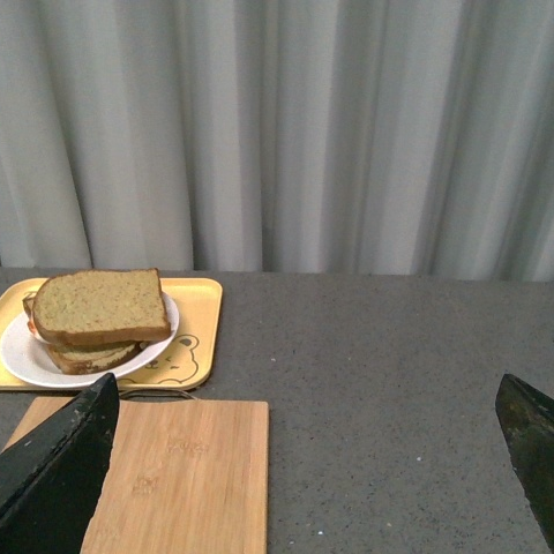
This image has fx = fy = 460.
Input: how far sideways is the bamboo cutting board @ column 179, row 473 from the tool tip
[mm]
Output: The left/right displacement of the bamboo cutting board @ column 179, row 473 relative to the tool tip is 78 mm to the left.
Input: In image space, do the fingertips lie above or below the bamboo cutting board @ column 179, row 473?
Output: In the shot, the fingertips are above the bamboo cutting board @ column 179, row 473.
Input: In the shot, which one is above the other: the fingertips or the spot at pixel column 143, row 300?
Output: The spot at pixel column 143, row 300 appears above the fingertips in the shot.
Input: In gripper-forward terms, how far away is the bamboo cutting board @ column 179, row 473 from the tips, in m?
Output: Along where the gripper points, the separation between its tips and the bamboo cutting board @ column 179, row 473 is 0.182 m.
